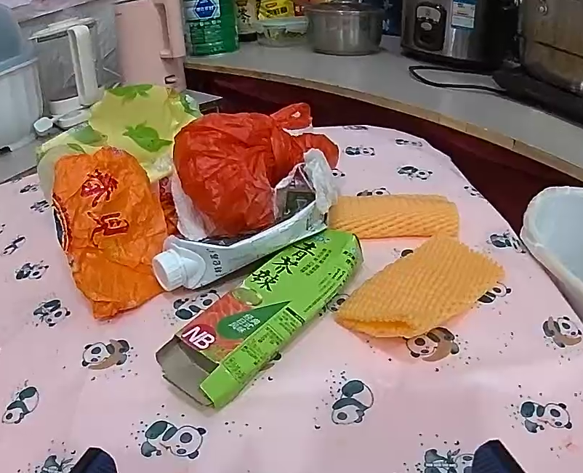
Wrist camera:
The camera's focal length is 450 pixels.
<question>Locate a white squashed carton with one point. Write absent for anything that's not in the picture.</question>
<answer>(246, 253)</answer>
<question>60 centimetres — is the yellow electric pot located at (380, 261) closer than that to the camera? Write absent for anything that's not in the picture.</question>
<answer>absent</answer>
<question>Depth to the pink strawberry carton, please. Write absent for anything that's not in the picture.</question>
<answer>absent</answer>
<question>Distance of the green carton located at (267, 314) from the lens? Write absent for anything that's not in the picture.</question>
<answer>28.3 centimetres</answer>
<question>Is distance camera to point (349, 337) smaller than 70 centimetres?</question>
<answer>Yes</answer>
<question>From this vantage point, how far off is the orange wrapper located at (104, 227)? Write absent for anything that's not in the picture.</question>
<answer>32.5 centimetres</answer>
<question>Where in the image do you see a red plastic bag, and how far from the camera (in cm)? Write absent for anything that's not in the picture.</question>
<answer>(238, 173), 33.7 centimetres</answer>
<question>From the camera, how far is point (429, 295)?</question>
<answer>29.4 centimetres</answer>
